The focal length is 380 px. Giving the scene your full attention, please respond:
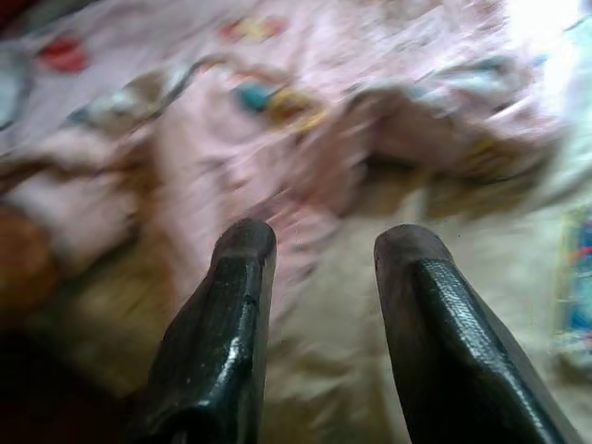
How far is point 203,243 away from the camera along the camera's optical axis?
0.356 metres

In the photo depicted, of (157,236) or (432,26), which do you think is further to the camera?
(432,26)

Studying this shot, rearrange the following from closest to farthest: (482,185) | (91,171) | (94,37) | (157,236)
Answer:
(157,236) < (91,171) < (482,185) < (94,37)

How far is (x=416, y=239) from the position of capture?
0.085 meters

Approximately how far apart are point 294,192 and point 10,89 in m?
0.418

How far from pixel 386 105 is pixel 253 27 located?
0.369m

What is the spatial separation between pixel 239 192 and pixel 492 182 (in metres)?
0.327

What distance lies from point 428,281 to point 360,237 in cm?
35.6

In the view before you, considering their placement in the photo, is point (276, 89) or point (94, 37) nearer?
point (276, 89)

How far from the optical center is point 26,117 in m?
0.472

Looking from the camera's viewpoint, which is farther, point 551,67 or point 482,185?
point 551,67

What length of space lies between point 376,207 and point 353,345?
0.552 feet

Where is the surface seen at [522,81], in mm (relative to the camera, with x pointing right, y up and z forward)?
(341, 219, 567)

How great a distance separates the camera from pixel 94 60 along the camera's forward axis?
54.8 centimetres

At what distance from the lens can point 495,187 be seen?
1.563 feet

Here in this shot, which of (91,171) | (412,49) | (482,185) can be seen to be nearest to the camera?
(91,171)

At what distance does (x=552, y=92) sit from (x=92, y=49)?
0.691 metres

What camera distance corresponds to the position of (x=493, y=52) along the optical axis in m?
0.623

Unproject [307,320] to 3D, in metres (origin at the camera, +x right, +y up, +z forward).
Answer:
(0.007, -0.095, 0.365)

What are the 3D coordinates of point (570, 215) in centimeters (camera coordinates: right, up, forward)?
(33.2, 1.0, 45.4)

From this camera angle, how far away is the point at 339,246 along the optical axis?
412 millimetres

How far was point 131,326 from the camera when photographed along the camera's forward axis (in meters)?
0.382

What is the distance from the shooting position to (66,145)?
408 mm
